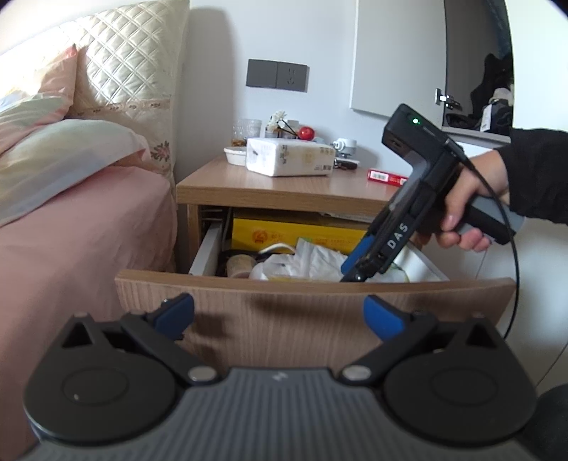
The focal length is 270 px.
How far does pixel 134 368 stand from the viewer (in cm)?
5.2

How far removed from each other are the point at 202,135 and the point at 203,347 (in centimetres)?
65.6

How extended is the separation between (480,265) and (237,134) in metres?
0.724

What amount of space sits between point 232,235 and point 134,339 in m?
0.316

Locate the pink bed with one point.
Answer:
[71,231]

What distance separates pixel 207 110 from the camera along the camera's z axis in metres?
0.674

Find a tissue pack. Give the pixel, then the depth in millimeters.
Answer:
[291, 156], 404 millimeters

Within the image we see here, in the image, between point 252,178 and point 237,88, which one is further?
point 237,88

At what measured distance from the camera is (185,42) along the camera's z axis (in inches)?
21.61

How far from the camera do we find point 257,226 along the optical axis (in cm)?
38.2

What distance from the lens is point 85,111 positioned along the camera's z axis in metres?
0.481

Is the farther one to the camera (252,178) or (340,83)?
(340,83)

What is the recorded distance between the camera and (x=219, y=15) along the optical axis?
554 mm

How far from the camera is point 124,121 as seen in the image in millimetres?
518

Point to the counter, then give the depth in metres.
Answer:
[284, 186], 0.351 metres

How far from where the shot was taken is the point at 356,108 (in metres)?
0.702

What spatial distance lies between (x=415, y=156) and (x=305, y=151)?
23.4cm

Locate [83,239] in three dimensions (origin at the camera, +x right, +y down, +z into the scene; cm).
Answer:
(-23.9, 0.5, 25.1)

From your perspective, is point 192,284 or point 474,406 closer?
point 474,406

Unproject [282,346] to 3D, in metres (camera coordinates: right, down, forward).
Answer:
(0.001, 0.090, 0.197)
